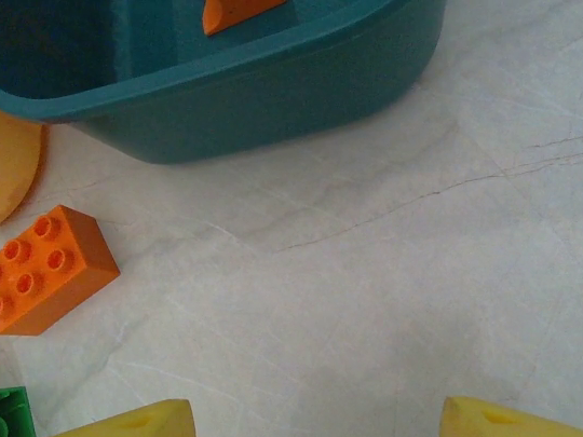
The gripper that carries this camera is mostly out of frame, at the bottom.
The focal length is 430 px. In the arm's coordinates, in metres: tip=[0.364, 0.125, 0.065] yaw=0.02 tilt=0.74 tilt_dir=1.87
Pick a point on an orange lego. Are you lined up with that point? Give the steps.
Orange lego: at (46, 270)
Going straight down, the gripper lands at: (354, 400)
Error right in the picture ≈ -0.114 m
Error up in the picture ≈ 0.048 m
Picture right, in the arm's axes = (cos(yaw), sin(yaw)) = (cos(0.02), sin(0.02)) = (1.000, 0.020)
Picture up, in the arm's axes = (-sin(yaw), cos(yaw)) = (-0.020, 1.000)
Move = error right × picture right + error up × picture up = -0.114 × (1.000, 0.020) + 0.048 × (-0.020, 1.000) = (-0.115, 0.046) m
New position = tip + move = (0.364, 0.125) + (-0.115, 0.046) = (0.249, 0.171) m
Length of the move = √((-0.115)² + 0.046²) = 0.124 m
Lined up (within 0.02 m)? 0.124 ≥ 0.02, so no
